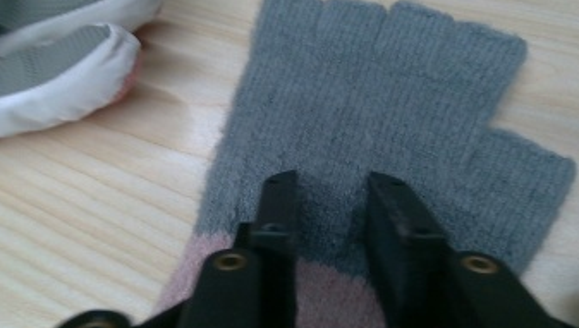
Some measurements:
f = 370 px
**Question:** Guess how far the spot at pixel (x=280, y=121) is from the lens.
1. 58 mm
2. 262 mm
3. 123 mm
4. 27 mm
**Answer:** 3.

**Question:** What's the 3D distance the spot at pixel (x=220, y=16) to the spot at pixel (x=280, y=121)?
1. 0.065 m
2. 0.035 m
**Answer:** 1.

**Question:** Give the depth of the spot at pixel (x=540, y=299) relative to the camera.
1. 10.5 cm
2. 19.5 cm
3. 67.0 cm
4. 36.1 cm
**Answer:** 1.

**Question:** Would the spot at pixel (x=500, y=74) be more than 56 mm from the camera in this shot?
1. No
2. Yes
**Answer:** 2.

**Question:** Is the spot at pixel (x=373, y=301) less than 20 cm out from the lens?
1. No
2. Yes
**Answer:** 2.

